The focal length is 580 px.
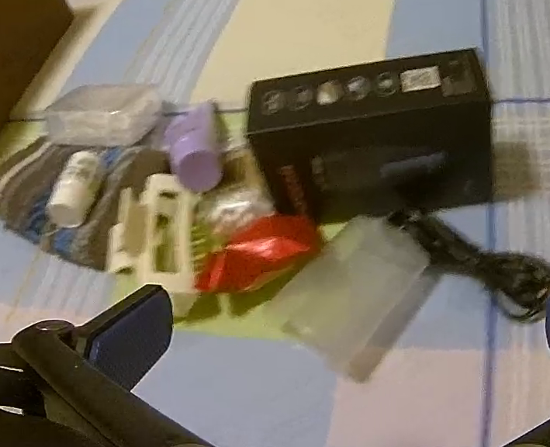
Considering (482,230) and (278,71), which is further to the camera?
(278,71)

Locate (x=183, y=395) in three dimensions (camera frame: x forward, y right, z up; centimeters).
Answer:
(30.1, -5.1, -9.3)

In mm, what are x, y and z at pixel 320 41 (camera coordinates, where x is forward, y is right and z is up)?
(440, 34, 143)

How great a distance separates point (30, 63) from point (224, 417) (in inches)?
15.74

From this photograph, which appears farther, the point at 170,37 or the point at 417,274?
the point at 170,37

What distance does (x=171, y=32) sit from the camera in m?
0.503

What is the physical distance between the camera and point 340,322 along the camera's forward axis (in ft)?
0.940

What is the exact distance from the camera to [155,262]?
32.1cm

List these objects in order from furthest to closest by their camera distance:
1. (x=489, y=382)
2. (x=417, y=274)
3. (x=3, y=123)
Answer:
(x=3, y=123), (x=417, y=274), (x=489, y=382)

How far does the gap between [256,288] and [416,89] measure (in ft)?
0.437

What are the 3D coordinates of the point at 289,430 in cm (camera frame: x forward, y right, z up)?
(27.5, 0.5, -10.3)

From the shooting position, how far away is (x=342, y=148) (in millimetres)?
293

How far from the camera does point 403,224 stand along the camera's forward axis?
0.299 metres

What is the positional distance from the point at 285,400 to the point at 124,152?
0.210m

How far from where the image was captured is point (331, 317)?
288 millimetres

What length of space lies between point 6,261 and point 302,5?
32.1cm

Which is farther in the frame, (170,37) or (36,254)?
(170,37)

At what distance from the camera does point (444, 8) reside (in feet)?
1.397

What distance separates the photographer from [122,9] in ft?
1.816

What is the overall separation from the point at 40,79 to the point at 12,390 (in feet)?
1.641

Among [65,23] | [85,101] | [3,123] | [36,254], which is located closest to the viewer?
[36,254]

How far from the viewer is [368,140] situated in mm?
287

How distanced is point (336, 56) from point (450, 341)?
9.53 inches
